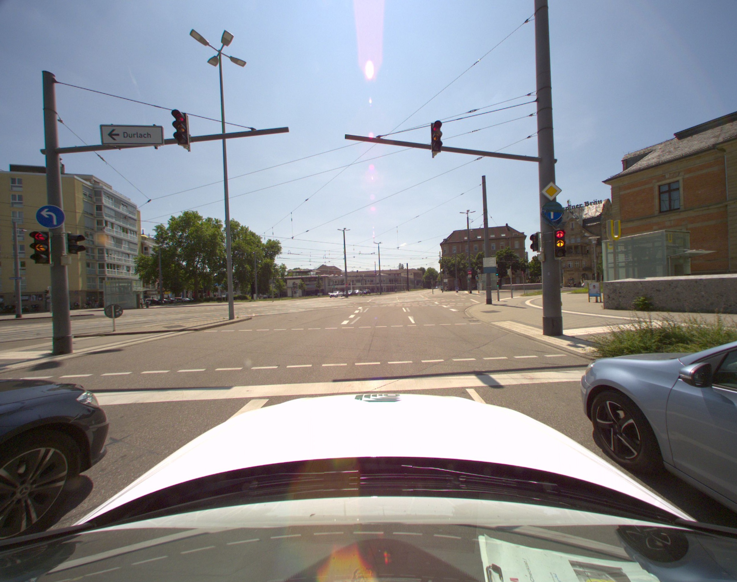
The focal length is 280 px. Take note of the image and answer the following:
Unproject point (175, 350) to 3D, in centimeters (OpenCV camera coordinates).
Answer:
(-540, 164, 751)

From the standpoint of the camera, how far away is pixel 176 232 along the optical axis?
5754 cm

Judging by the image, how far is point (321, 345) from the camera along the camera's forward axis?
780 cm

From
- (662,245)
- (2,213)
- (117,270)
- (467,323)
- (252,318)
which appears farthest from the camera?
(117,270)

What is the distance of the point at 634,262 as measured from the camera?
1854 centimetres

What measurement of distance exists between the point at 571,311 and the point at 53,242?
7229 centimetres

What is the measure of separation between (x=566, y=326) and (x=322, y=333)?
8.69 meters

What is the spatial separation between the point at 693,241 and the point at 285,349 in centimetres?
3219

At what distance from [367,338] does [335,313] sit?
33.4 feet

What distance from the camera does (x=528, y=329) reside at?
963cm

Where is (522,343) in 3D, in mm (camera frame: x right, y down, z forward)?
(4019, 1460, 7463)

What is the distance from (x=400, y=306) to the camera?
22.8 metres

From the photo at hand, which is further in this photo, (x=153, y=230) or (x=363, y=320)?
(x=153, y=230)

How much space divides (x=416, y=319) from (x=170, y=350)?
1018 centimetres

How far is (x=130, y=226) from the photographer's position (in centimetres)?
6094

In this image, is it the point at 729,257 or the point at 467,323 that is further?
the point at 729,257

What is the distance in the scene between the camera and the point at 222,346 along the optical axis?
25.9ft

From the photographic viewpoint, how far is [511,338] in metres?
8.45

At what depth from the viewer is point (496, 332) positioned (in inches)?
375

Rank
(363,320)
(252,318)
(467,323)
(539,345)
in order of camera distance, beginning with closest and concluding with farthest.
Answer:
1. (539,345)
2. (467,323)
3. (363,320)
4. (252,318)

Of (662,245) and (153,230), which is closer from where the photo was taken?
(662,245)

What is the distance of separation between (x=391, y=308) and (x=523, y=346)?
1452cm

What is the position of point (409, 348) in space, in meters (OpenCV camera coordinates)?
(0.92, 1.51, 7.15)
